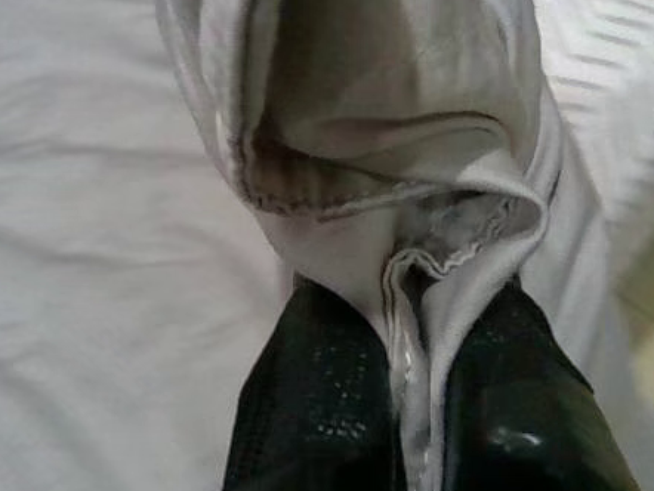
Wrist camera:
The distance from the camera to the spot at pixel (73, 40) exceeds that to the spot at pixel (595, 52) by 6.0 centimeters.
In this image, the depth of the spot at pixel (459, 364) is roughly 6.2 centimeters.
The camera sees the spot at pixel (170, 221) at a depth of 29.0 centimeters.
